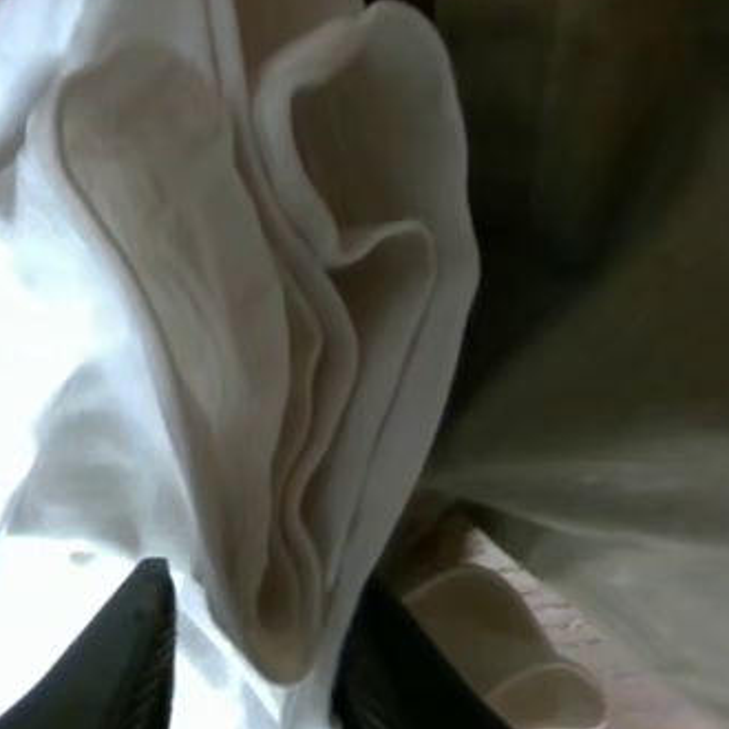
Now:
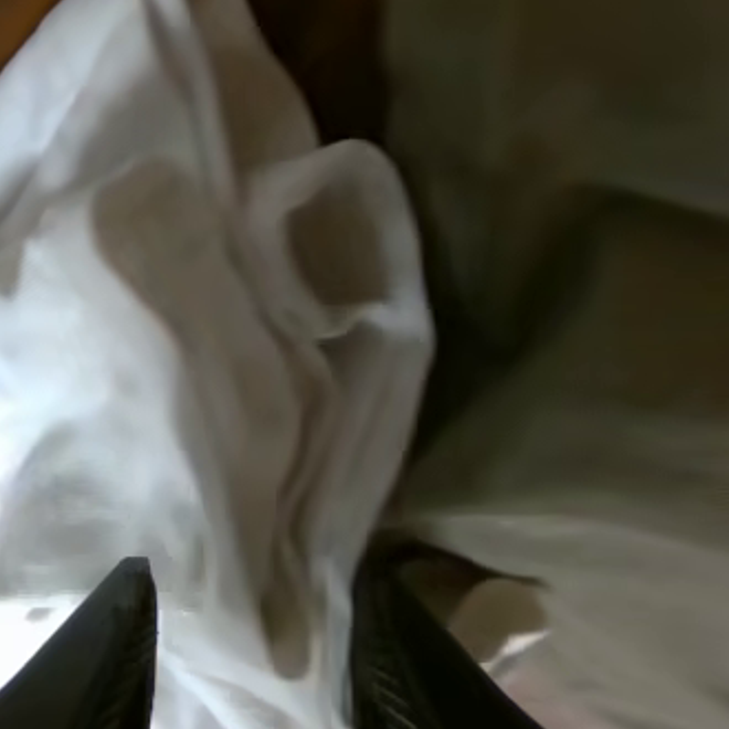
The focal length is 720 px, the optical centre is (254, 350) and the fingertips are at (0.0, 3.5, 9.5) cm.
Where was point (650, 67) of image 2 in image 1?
out of view
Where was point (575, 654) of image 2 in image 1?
[664, 627]
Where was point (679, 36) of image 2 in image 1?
out of view
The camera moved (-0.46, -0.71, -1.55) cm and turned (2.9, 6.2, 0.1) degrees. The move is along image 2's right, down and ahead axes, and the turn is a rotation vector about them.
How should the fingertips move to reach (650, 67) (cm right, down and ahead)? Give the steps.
Match in image 1: out of view, so can't triangulate
Depth by eye ≈ 9.7 cm
Right of the camera = (x - centre x) × depth / focal length = (650 - 254) × 9.7 / 720 = 5.3 cm
Down from the camera = (y - centre y) × depth / focal length = (67 - 350) × 9.7 / 720 = -3.8 cm
From the fingertips = (right, down, depth) - fingertips = (5.3, -3.8, 9.7) - (0.0, 3.5, 9.5) = (5.3, -7.3, 0.2) cm
Between the fingers? no
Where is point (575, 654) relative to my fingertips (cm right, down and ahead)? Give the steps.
Match in image 1: (664, 627)
Lens distortion: small
Corrected for the turn = (664, 627) rotated by (-2.9, -6.2, -0.1) degrees = (574, 653)
Shift in x = 574 - 575 = -1 px, too small to triangulate
Depth by eye ≈ 13.4 cm
Right of the camera = (x - centre x) × depth / focal length = (575 - 254) × 13.4 / 720 = 6.0 cm
Down from the camera = (y - centre y) × depth / focal length = (654 - 350) × 13.4 / 720 = 5.7 cm
From the fingertips = (right, down, depth) - fingertips = (6.0, 5.7, 13.4) - (0.0, 3.5, 9.5) = (6.0, 2.2, 3.9) cm
Between the fingers? no
